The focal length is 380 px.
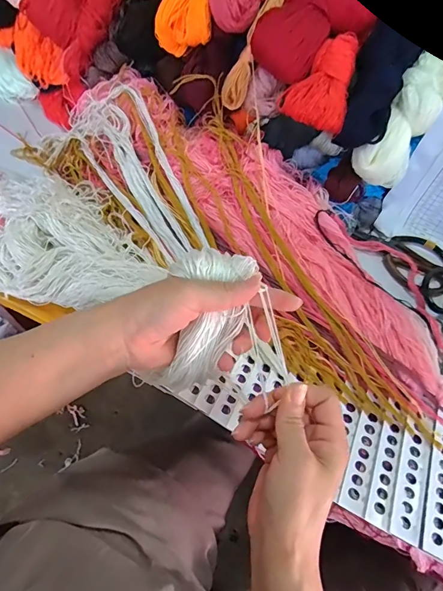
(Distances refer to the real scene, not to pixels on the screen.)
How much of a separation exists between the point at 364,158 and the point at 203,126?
23.6 centimetres

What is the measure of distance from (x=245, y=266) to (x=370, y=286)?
247 mm

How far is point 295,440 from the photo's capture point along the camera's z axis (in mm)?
270

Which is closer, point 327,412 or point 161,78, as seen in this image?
point 327,412

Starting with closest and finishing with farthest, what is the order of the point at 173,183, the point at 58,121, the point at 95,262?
the point at 95,262 < the point at 173,183 < the point at 58,121

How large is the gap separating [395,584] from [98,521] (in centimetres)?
46.2

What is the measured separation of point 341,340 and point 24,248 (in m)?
0.41

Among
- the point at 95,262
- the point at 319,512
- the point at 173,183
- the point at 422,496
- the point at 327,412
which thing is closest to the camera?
the point at 319,512

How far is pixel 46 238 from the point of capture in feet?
1.64

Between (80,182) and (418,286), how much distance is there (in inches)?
20.51

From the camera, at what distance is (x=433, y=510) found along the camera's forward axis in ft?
1.17

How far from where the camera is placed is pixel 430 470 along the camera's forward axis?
375 millimetres

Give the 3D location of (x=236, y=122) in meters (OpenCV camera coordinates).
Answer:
(0.023, -0.275, 0.606)

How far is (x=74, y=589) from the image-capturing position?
36.2 centimetres

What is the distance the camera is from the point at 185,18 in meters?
0.48

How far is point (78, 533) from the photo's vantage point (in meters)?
0.42

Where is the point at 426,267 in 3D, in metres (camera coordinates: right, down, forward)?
(0.304, -0.041, 0.564)

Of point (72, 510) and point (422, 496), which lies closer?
point (422, 496)

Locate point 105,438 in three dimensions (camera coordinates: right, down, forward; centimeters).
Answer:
(-30.2, 37.4, 99.4)

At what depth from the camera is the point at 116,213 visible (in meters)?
0.54

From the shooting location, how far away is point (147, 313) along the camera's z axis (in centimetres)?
27.6

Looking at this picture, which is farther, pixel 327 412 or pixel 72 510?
pixel 72 510

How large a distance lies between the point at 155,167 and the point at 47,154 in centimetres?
21.1
